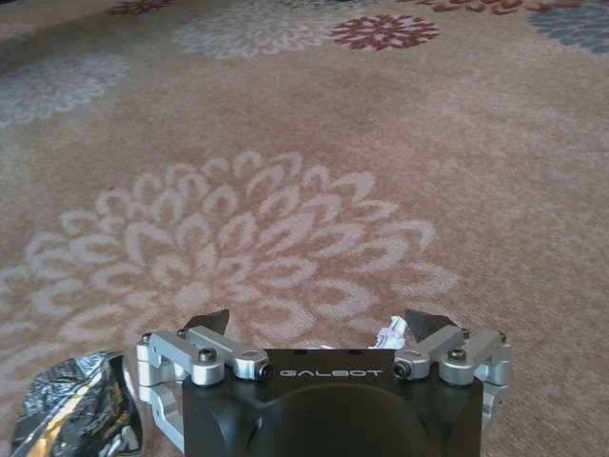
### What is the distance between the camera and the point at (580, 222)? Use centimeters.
Around 34.3 centimeters.

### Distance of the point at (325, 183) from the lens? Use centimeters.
It's 42.1 centimeters away.

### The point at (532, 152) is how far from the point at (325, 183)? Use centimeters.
My estimate is 24.0 centimeters.

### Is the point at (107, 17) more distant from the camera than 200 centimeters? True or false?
False.

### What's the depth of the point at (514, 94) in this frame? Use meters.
About 0.519 meters from the camera.

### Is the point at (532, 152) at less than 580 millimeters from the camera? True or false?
True.

